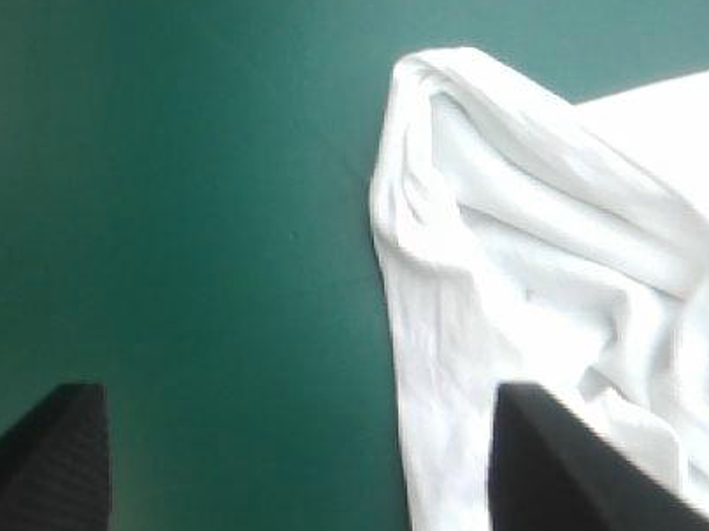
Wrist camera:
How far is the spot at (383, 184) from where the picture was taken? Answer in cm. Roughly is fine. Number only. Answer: 34
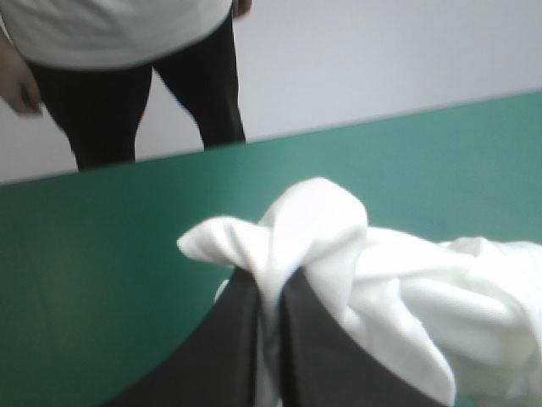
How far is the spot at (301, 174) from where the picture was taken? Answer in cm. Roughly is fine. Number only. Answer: 60
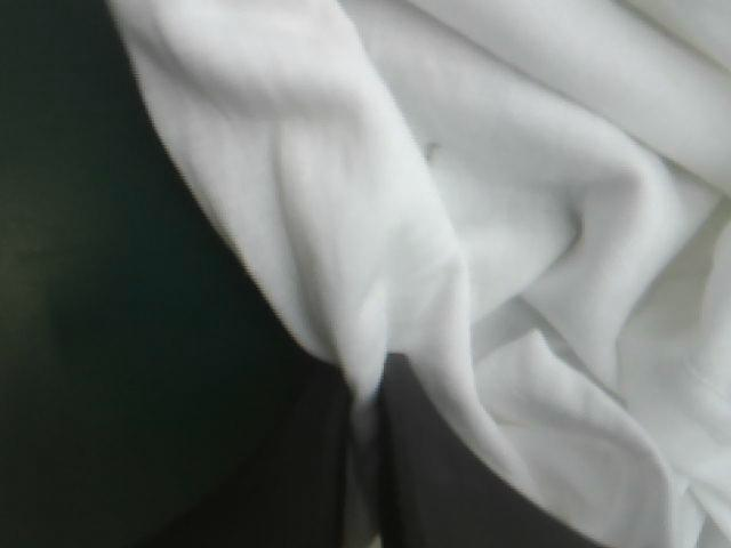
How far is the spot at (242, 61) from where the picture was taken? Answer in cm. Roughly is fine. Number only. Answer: 10
